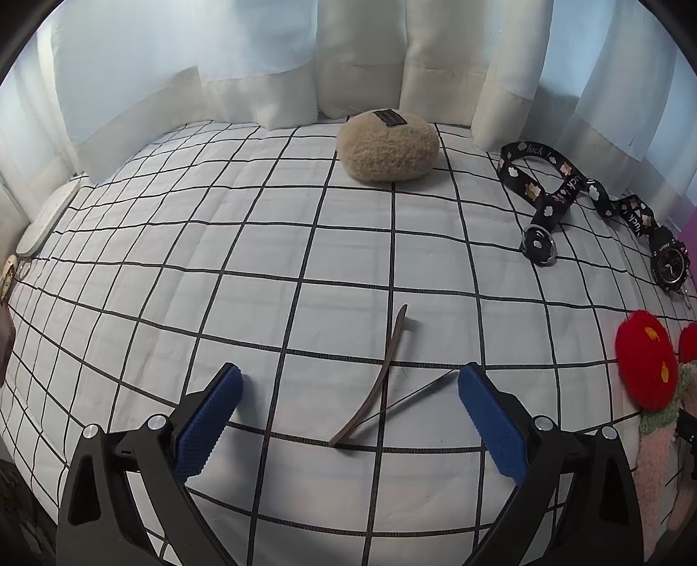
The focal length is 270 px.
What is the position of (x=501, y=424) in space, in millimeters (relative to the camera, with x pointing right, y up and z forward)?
(49, -45, 69)

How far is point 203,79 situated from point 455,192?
0.294 meters

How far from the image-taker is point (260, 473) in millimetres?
88

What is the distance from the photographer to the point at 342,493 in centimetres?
8.5

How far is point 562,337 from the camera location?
11.8cm

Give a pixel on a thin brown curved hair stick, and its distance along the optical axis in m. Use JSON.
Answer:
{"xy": [377, 384], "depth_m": 0.110}

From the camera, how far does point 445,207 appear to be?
171 mm

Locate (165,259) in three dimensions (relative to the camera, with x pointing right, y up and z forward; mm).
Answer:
(-120, 16, 150)

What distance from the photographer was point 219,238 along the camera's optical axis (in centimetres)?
15.8

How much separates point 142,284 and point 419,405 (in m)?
0.174

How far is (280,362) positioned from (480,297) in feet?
0.349

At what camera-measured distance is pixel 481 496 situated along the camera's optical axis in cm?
7.9

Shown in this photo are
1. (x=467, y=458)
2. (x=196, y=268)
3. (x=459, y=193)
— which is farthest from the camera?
(x=459, y=193)

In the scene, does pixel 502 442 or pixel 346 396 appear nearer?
pixel 502 442

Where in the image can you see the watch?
(669, 260)

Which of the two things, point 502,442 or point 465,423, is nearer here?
point 502,442

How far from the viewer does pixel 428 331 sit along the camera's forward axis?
0.407 ft

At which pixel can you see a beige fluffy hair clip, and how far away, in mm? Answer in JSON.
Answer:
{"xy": [388, 145], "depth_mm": 159}

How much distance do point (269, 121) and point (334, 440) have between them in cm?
27.6

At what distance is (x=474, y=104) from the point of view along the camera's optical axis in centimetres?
22.1

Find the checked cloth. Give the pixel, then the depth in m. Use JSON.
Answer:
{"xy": [218, 260], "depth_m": 0.148}
